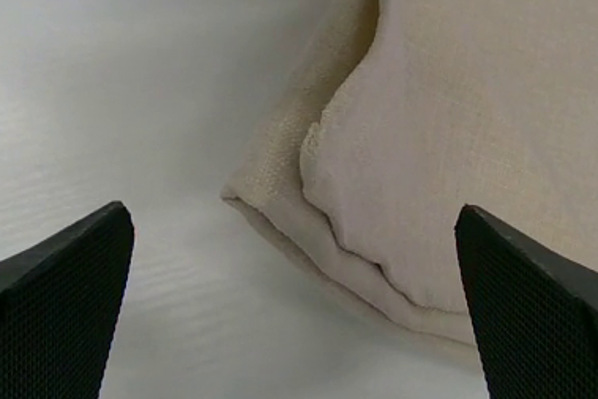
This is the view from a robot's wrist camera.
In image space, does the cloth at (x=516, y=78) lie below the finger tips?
No.
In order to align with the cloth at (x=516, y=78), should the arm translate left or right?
right
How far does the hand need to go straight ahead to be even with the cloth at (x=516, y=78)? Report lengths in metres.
0.12 m or so.
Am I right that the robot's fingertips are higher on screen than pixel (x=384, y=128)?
No.
